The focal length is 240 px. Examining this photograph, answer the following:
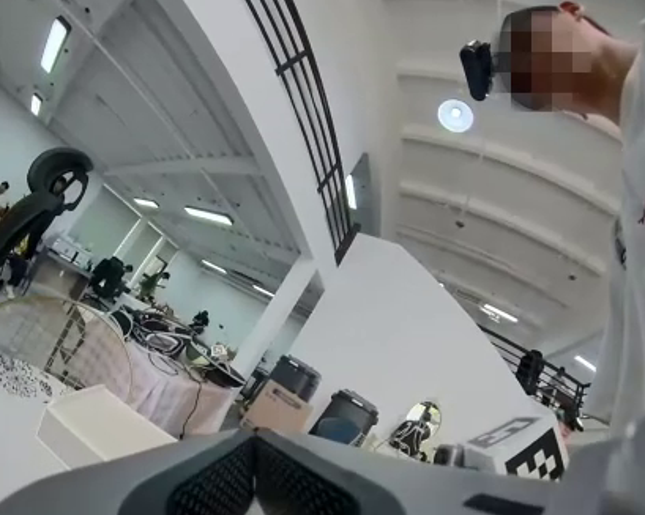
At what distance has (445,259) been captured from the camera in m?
7.350

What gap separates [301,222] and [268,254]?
5.440 ft

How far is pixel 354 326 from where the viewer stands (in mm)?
3686

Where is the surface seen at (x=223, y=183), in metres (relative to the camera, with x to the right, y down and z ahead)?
(-1.354, -1.112, 3.237)

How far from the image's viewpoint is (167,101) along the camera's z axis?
214.2 centimetres

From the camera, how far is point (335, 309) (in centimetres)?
388.6

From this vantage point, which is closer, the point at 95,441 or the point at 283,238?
the point at 95,441

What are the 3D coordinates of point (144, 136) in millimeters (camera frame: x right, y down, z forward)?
(-2433, -1959, 2819)

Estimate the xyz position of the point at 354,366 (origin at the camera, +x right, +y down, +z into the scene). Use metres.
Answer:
(0.522, 1.563, 3.336)

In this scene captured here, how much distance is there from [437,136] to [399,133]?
2.601 ft

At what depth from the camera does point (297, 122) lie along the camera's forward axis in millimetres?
2506

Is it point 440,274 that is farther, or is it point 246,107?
point 440,274

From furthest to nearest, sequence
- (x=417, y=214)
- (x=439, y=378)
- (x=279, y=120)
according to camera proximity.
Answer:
(x=417, y=214), (x=439, y=378), (x=279, y=120)

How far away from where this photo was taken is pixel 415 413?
279.2cm

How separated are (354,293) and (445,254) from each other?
452.2 cm

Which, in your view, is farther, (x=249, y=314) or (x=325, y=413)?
(x=249, y=314)

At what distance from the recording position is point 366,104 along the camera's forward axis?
12.487 ft

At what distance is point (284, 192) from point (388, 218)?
4.554m

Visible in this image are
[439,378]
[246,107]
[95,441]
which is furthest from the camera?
[439,378]

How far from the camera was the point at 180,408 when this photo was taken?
2.496ft

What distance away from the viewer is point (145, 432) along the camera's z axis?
0.246 meters

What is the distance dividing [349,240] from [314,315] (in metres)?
1.607

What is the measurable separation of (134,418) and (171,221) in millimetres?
5633
